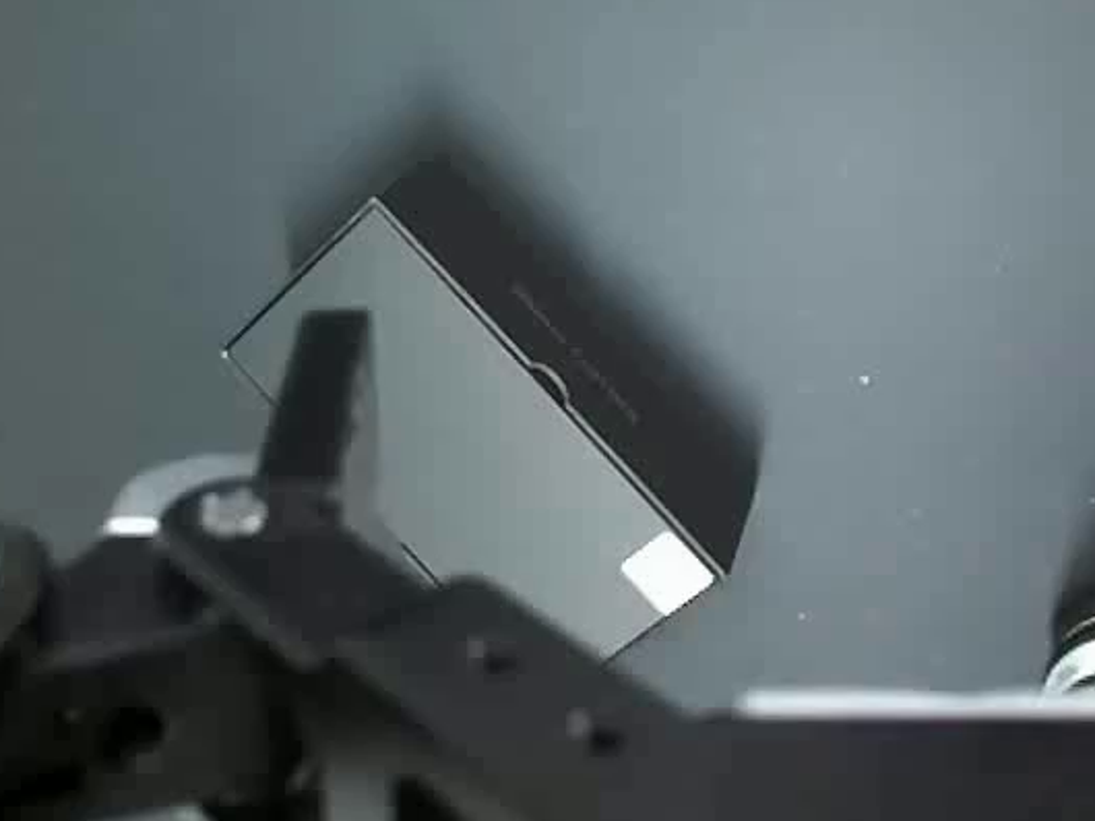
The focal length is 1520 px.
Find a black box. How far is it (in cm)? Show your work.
Pixel: (558, 480)
Opposite edges: (320, 250), (689, 600)
Span in the image = sqrt((689 - 320)^2 + (600 - 250)^2) = 509 px
Actual span: about 19.8 cm
Distance = focal length * actual span / span in the image = 1520 * 19.8 / 509 = 59.1 cm
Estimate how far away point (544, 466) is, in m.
0.59
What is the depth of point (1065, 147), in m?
0.58
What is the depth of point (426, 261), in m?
0.58
